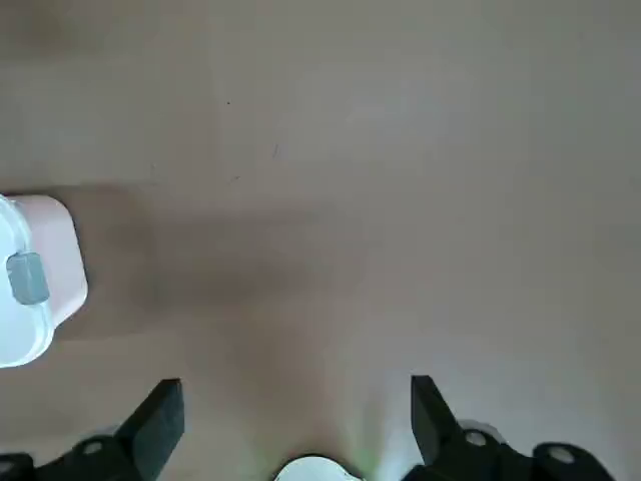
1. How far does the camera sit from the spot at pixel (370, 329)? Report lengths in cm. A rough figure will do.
66
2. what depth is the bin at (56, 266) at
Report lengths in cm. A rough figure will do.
54
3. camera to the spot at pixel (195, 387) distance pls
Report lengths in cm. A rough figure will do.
68
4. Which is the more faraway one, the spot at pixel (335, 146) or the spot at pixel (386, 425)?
spot at pixel (386, 425)
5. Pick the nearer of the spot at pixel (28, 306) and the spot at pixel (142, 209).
spot at pixel (28, 306)
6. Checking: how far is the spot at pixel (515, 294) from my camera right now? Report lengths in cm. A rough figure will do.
64
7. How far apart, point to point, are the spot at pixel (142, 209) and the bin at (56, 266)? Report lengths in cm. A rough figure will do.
14
